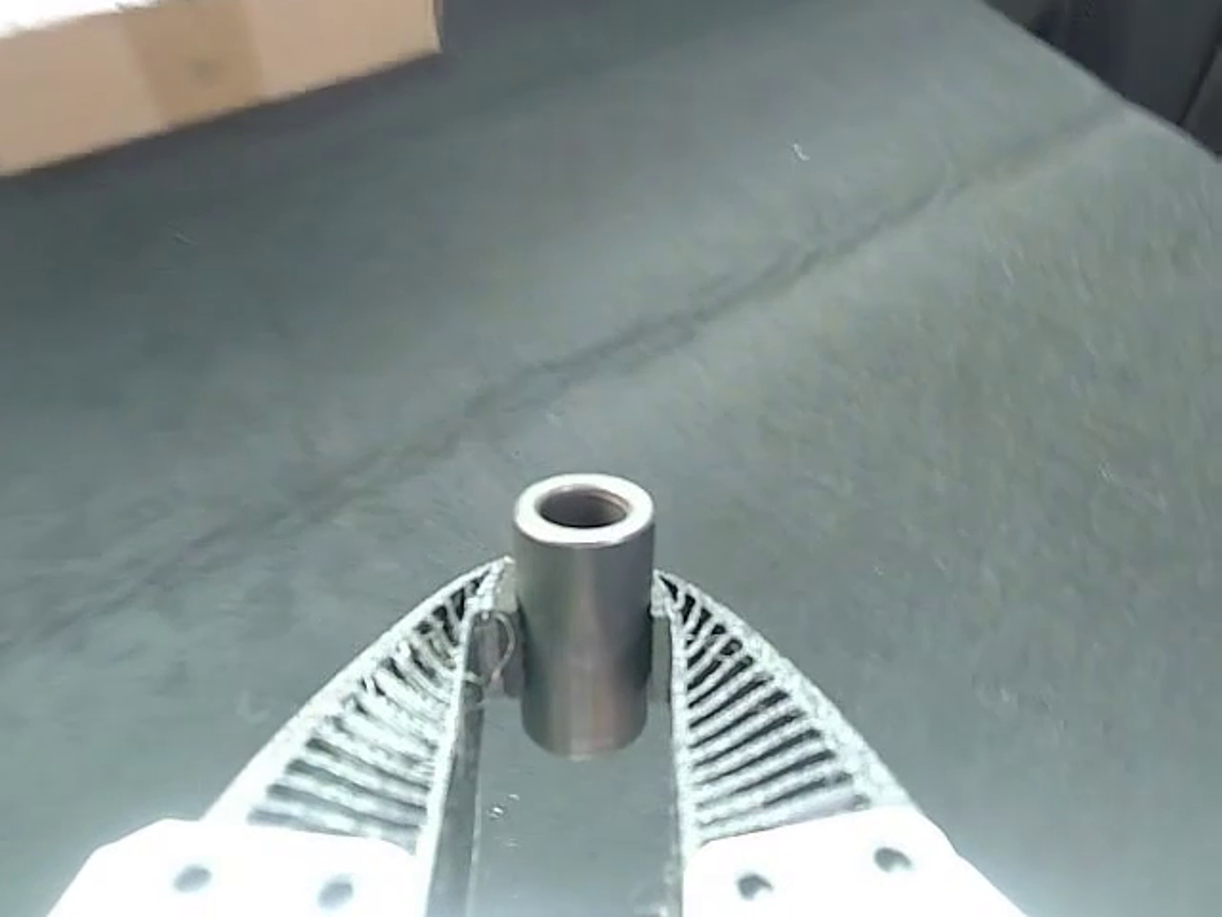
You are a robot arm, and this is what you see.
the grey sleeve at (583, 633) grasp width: 18 millimetres
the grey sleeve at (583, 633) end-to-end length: 41 millimetres
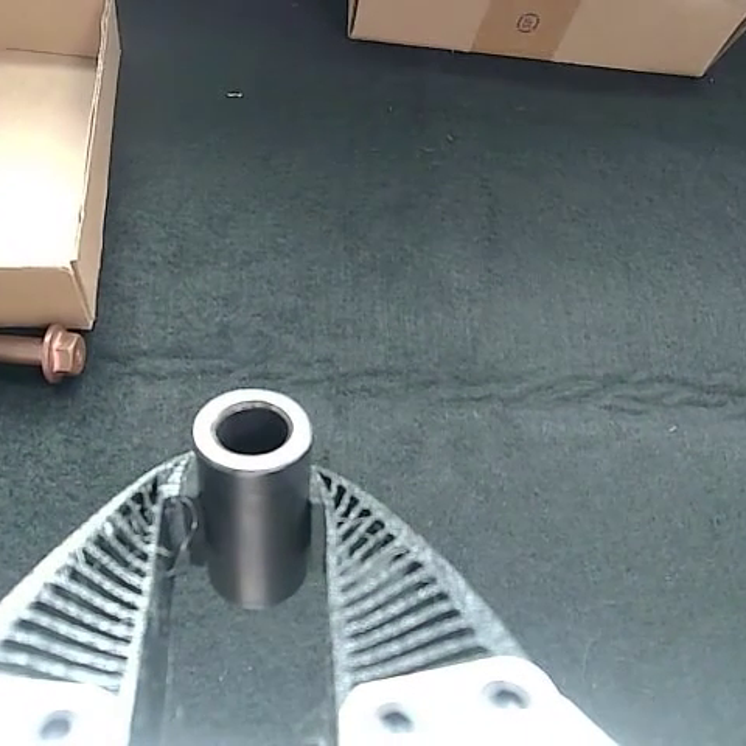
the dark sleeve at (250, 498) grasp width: 19 millimetres
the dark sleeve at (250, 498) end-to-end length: 40 millimetres
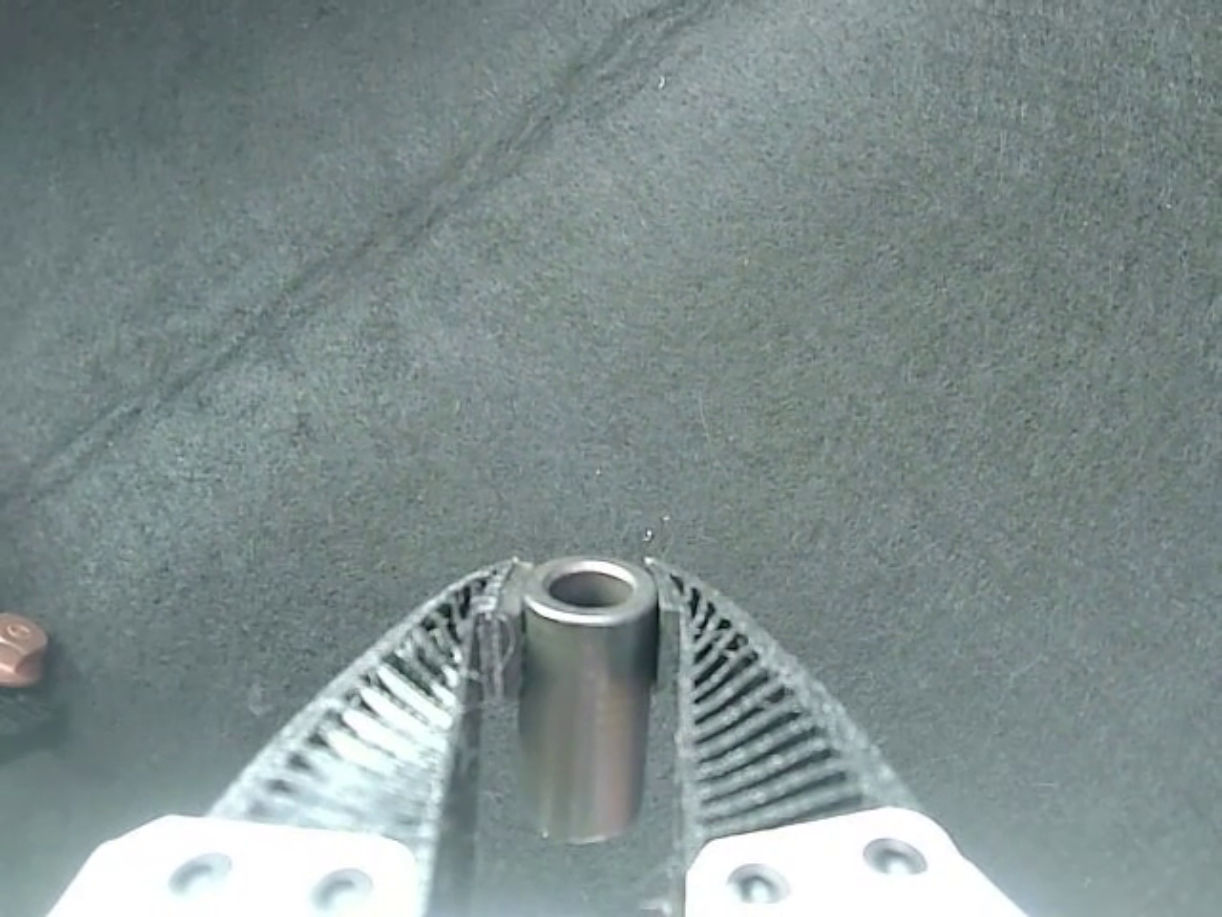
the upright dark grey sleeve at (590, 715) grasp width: 19 millimetres
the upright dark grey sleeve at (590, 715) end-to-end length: 42 millimetres
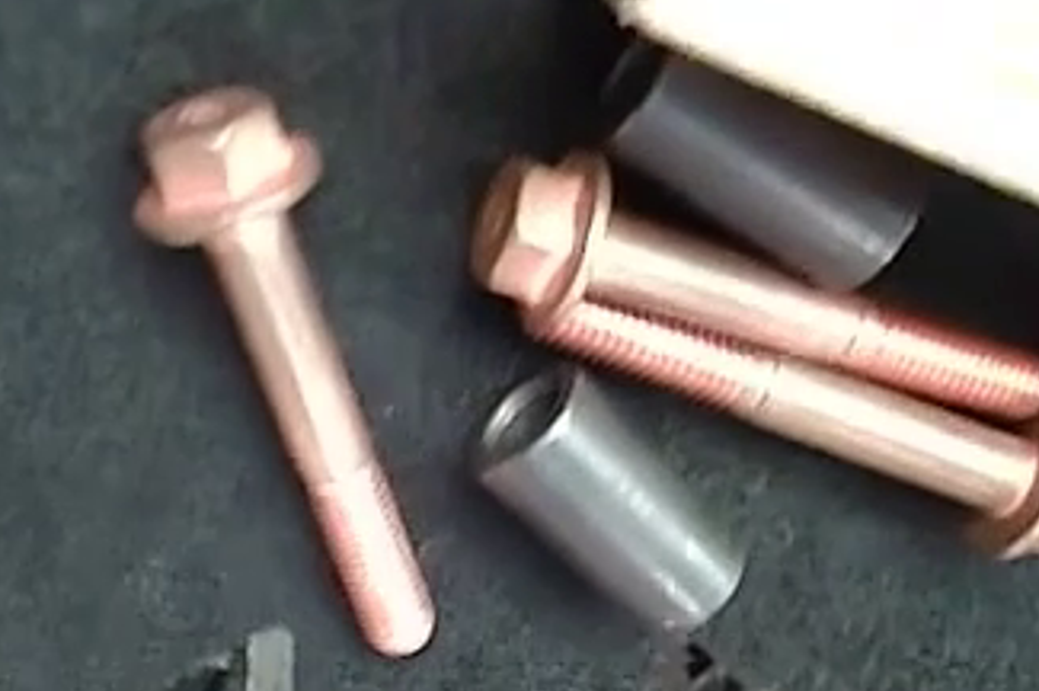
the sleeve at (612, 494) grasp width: 16 millimetres
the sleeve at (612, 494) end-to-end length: 37 millimetres
